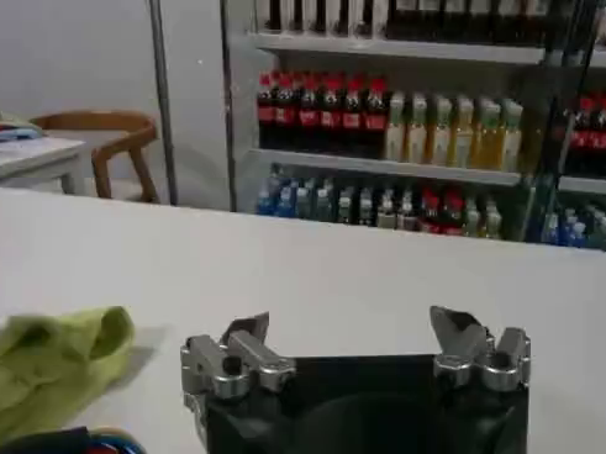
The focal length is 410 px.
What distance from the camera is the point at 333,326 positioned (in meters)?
0.408

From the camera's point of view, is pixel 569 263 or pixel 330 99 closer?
pixel 569 263

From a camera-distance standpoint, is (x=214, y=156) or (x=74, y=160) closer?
(x=74, y=160)

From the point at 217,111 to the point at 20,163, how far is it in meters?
1.117

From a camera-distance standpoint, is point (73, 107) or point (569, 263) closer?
point (569, 263)

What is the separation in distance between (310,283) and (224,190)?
1.733 metres

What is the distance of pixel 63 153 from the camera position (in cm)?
109.4

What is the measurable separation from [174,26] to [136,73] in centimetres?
30.4

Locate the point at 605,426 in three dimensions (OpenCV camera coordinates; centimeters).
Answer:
(23.3, 15.4, 28.8)

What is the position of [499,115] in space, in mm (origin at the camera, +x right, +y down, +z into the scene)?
(604, -344, 1206)

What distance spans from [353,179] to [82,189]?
0.886 meters

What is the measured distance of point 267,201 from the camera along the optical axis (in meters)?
1.467

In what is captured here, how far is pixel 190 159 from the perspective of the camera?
2.138 metres

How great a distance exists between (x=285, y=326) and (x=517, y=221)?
3.541 ft

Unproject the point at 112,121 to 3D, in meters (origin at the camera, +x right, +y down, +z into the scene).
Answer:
(-0.810, -0.452, 1.842)

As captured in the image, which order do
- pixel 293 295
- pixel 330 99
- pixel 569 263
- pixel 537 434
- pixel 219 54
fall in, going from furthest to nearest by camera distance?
pixel 219 54
pixel 330 99
pixel 569 263
pixel 293 295
pixel 537 434

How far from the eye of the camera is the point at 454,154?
4.101ft

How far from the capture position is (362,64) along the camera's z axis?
1.537 metres

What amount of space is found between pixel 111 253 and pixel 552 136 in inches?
43.36

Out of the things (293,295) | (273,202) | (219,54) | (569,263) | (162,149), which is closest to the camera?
(293,295)

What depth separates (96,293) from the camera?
46.7 cm

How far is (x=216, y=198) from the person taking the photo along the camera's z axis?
2.177m

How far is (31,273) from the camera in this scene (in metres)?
0.508
